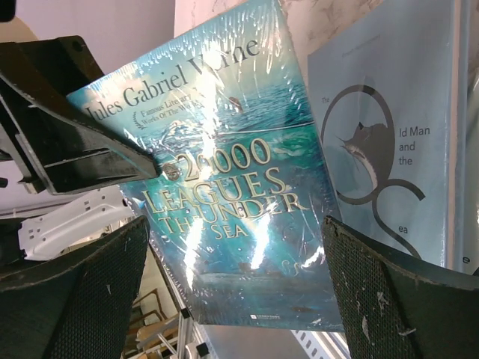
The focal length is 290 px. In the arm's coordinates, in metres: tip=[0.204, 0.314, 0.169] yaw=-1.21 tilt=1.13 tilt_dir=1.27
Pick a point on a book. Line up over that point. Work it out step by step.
Book: pixel (213, 101)
Spot straight below the gripper: (292, 206)
Offset right in the image ~ -0.025 m
Offset up in the image ~ 0.060 m
Image right, in the arm's axes = (cos(yaw), sin(yaw)) = (cos(-1.21), sin(-1.21)) = (0.353, -0.936)
Image up, in the arm's axes = (-sin(yaw), cos(yaw)) = (0.936, 0.353)
Move = offset right * image right + offset up * image up = -0.025 * (0.353, -0.936) + 0.060 * (0.936, 0.353) = (0.047, 0.045) m
Target = tip + move = (0.204, 0.314) + (0.047, 0.045) = (0.251, 0.359) m
Distance to move = sqrt(0.047**2 + 0.045**2) = 0.065 m
Lined up already (within 0.02 m)? 0.065 >= 0.02, so no
